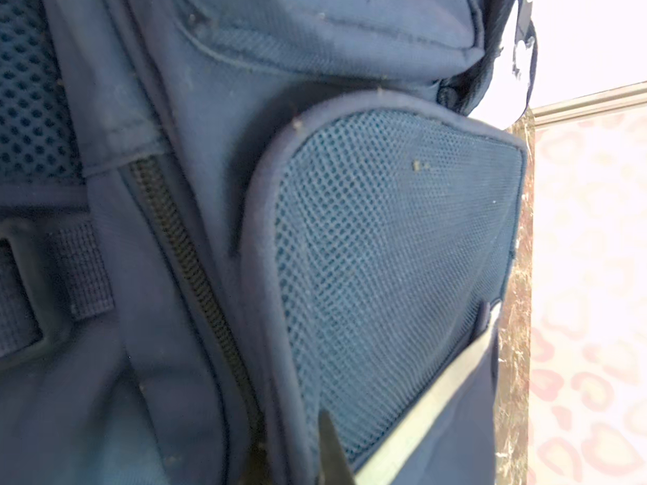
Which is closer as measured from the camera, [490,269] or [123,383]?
[123,383]

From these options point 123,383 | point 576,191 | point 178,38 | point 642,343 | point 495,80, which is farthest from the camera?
point 576,191

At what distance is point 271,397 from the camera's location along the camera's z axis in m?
0.074

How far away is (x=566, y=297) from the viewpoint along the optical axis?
720mm

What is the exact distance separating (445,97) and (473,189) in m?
0.040

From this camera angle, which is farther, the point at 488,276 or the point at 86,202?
the point at 488,276

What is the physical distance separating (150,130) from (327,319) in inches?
2.39

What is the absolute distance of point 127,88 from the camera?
0.223ft

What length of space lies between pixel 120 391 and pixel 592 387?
0.806m

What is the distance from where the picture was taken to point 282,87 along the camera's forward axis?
0.270ft

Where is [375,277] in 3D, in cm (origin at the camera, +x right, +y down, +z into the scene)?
(1.5, 1.0, 11.0)

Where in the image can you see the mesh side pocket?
(391, 266)

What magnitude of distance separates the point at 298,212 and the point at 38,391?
0.074 m

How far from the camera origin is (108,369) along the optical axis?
0.284 ft

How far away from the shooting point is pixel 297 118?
8.2 cm

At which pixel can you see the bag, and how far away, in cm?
(346, 25), 8.8 cm

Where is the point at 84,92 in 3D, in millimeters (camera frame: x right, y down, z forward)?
(-50, -29, 68)

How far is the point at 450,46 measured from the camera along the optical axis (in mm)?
142

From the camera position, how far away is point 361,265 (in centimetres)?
10.4
